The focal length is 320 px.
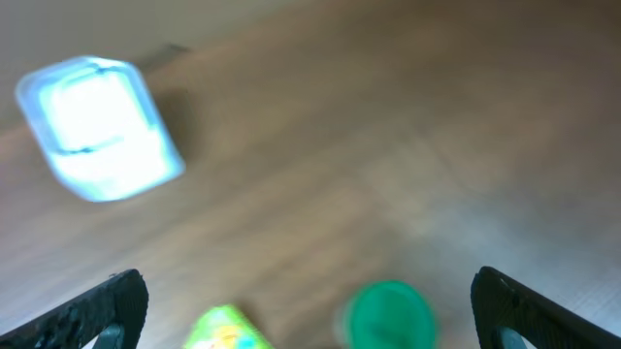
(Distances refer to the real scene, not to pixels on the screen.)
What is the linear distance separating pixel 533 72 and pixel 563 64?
0.173 ft

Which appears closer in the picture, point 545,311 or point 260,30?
point 545,311

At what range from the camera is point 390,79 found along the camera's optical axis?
44.8 cm

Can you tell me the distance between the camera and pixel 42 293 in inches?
12.70

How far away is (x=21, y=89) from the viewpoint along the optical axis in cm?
37.4

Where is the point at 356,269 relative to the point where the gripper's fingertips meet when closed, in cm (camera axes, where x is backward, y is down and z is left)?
(-23.9, 6.7, -4.8)

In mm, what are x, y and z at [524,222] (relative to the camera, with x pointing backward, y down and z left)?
(-358, 54, -244)

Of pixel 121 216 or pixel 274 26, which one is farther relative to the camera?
pixel 274 26

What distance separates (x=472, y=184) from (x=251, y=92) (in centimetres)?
30.9

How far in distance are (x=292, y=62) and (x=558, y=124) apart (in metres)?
0.37

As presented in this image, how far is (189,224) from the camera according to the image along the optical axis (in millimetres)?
355

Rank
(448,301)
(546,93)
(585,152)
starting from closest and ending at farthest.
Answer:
(448,301)
(585,152)
(546,93)

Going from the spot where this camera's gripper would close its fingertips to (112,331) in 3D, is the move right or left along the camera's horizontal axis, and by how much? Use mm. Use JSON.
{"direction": "left", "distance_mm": 50}

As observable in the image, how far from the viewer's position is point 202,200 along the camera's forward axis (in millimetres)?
367

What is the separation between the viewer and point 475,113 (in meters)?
0.42

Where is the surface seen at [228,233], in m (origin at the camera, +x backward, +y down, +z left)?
(-0.351, 0.064, 0.093)

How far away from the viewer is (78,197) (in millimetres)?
368

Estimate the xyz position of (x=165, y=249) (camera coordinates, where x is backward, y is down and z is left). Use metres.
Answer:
(-0.343, 0.081, 0.160)

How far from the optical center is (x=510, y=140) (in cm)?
40.6

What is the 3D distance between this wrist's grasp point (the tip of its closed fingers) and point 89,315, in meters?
0.06

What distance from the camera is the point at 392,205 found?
36.6 cm

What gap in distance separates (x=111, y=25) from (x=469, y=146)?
46.4 cm

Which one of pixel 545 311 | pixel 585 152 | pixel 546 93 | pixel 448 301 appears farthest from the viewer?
pixel 546 93

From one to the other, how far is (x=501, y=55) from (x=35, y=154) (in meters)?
0.66

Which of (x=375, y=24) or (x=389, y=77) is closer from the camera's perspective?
(x=389, y=77)

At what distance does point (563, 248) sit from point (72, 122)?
543 mm

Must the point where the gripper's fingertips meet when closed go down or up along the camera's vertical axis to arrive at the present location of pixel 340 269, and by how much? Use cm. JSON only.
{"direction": "down", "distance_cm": 6.7}
